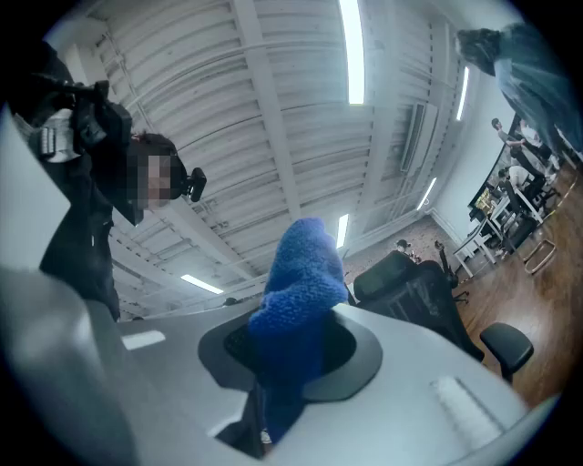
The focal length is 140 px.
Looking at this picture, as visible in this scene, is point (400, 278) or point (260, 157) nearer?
point (400, 278)

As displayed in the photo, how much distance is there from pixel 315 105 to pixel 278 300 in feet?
6.56

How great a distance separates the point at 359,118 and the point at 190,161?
2.31 metres

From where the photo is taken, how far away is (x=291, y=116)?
1351 millimetres

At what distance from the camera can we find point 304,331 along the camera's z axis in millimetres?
68

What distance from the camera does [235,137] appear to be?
133.3 cm

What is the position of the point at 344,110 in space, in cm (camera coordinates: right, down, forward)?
(67.6, -159.7, 141.4)

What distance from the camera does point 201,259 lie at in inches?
100.82

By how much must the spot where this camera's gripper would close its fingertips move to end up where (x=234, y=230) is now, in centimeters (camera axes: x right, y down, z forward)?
(-105.9, -6.1, 227.1)

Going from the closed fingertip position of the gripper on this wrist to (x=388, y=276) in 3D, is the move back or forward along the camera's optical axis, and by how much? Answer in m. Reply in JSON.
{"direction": "forward", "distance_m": 0.496}

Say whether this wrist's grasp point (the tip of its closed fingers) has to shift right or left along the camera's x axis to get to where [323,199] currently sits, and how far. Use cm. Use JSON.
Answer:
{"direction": "right", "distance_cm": 57.7}

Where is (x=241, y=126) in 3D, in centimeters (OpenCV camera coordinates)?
(-57.4, -117.0, 126.0)

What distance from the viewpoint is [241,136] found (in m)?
1.34

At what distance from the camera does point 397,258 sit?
582 millimetres

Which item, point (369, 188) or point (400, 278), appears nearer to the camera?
point (400, 278)

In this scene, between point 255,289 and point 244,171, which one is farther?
point 255,289

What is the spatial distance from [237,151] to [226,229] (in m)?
1.35

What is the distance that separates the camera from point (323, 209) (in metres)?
2.74

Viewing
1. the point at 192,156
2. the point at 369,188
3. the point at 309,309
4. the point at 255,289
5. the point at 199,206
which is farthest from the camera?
the point at 255,289

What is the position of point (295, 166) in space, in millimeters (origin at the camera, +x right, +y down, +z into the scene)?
(29, -934, 1866)

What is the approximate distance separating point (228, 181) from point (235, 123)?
744 millimetres

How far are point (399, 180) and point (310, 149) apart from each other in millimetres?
2422

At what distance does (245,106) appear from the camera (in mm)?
1115

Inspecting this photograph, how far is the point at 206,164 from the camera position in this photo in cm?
141.8

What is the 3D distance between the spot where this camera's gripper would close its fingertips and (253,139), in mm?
1804

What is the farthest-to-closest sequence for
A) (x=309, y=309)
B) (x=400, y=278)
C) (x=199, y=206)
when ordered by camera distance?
(x=199, y=206) → (x=400, y=278) → (x=309, y=309)

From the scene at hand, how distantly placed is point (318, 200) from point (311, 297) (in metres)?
2.55
